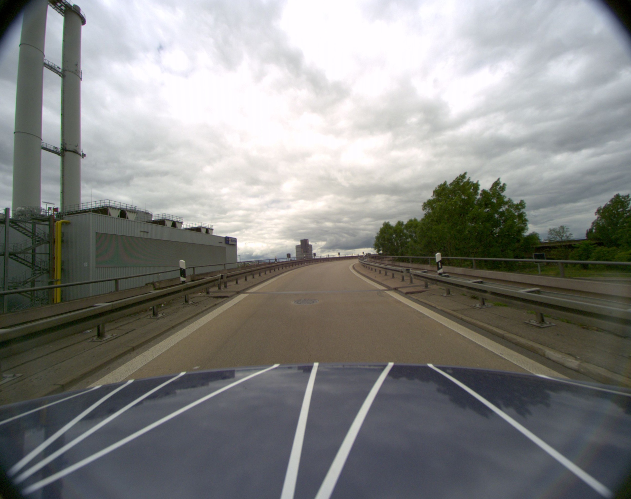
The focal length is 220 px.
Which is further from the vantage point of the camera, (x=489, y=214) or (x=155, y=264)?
(x=155, y=264)

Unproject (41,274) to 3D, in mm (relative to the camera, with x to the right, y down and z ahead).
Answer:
(-37718, 3024, 30346)

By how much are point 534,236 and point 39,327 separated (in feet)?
62.2

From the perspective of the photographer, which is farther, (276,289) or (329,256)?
(329,256)

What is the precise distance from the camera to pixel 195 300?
784cm

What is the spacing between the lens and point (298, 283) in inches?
474

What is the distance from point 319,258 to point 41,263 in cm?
4165

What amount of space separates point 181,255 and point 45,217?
61.3ft

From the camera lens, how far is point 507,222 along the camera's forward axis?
11.1 m

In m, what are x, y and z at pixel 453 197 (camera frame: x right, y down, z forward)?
(7.83, -3.08, 12.68)

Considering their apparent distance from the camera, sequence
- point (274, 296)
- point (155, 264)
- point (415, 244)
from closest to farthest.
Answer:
point (274, 296) → point (415, 244) → point (155, 264)

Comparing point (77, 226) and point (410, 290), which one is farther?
point (77, 226)

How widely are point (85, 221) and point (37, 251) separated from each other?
26.3 feet

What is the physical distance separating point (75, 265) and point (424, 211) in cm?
4476

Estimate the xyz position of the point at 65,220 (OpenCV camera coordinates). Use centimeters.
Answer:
(-3636, -459, 3208)

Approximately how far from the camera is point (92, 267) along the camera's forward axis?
101 feet

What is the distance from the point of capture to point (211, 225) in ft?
188

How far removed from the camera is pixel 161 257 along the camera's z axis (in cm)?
4130

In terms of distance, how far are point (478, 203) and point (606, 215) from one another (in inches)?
3140

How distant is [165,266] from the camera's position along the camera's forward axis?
41942 mm

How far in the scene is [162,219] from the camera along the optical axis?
44.4 meters

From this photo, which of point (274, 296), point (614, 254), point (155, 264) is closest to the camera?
point (274, 296)

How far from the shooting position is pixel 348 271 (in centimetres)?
2070
